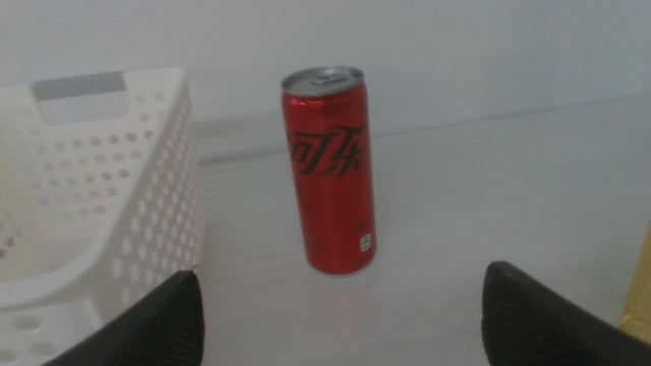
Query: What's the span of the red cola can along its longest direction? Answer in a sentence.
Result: Measured along its longest side, the red cola can is about 151 millimeters.
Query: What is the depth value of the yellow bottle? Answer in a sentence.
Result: Measured from the camera, the yellow bottle is 272 millimeters away.
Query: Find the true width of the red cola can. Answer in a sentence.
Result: For the red cola can, the width is 52 millimeters.
